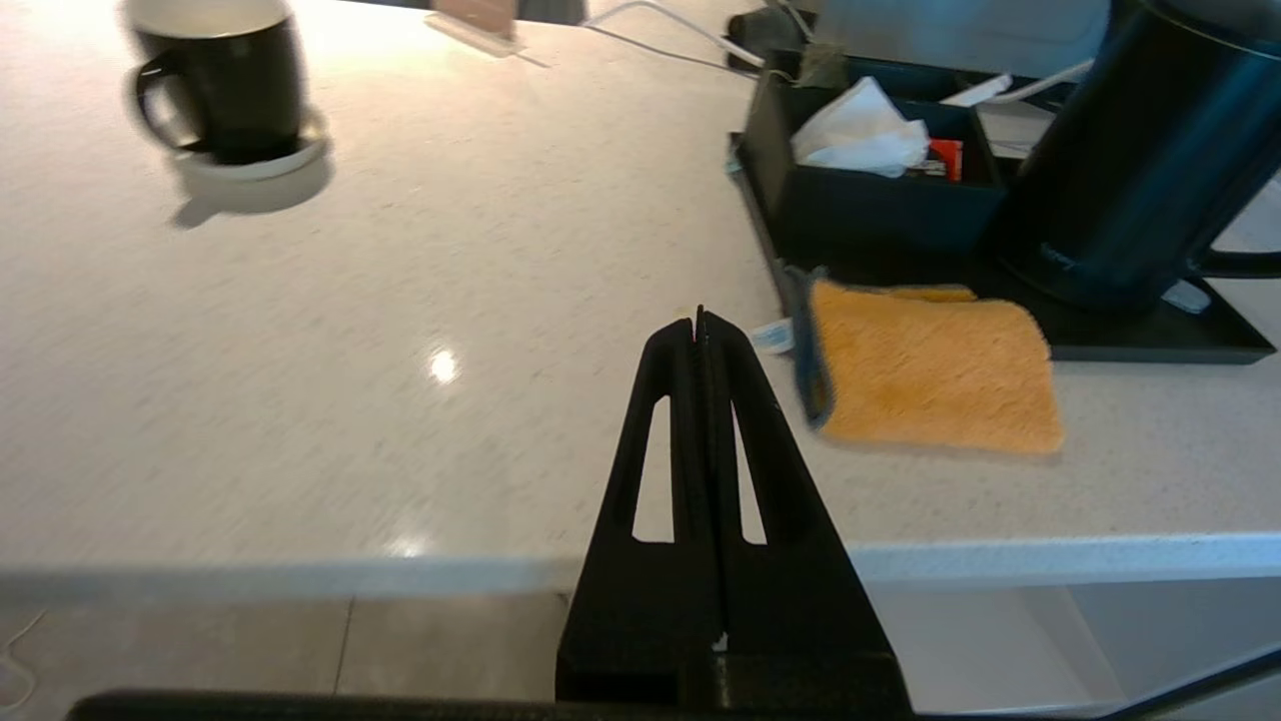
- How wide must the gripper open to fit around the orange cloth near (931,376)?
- 0.159 m
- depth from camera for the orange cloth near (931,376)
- 0.377 m
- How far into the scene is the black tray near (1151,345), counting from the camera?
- 0.442 m
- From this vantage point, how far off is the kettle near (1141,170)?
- 0.410 m
